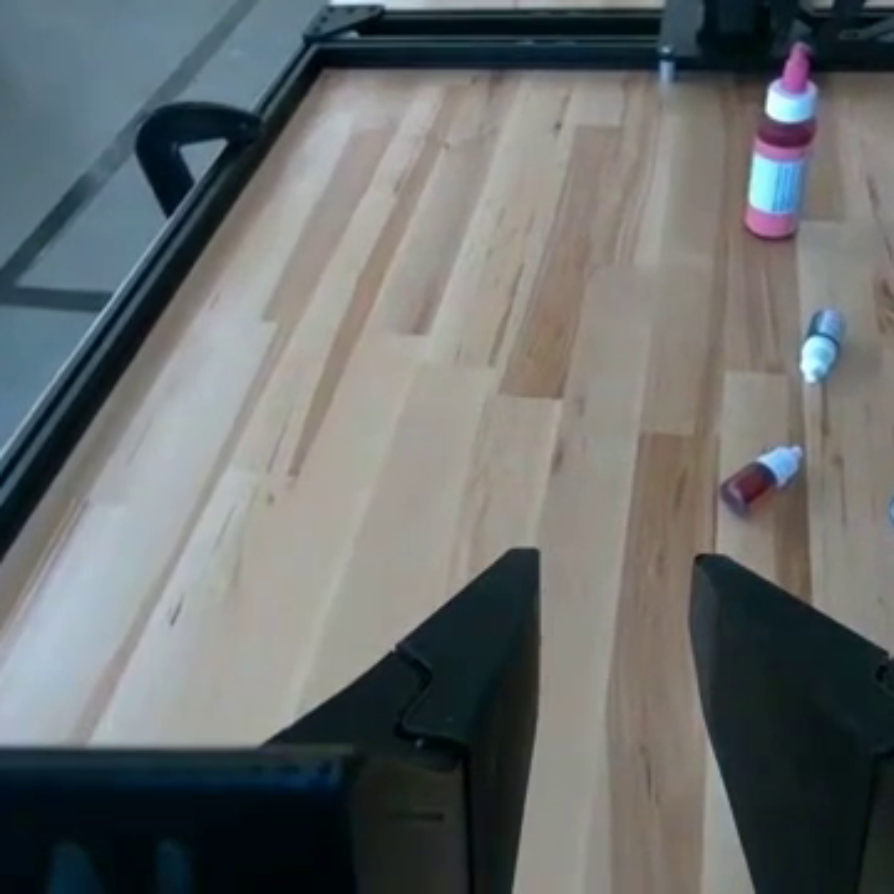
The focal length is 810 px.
Question: Is the pink bottle to the right of the parallel jaws? Reply YES or NO.
Answer: YES

Question: Moving forward 70 centimetres, would the gripper's fingertips go farther than the pink bottle? Reply YES or NO.
Answer: YES

Question: In the camera frame, which vertical direction should the end effector take to reach the pink bottle: down or up?
Answer: up

